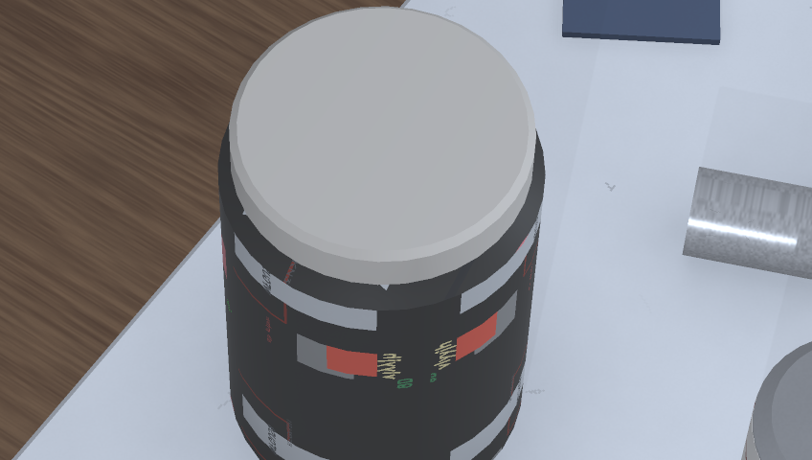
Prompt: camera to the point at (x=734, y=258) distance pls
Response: About 91.2 centimetres.

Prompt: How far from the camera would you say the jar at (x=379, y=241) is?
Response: About 76.7 centimetres.

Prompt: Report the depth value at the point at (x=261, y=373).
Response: About 83.5 centimetres.

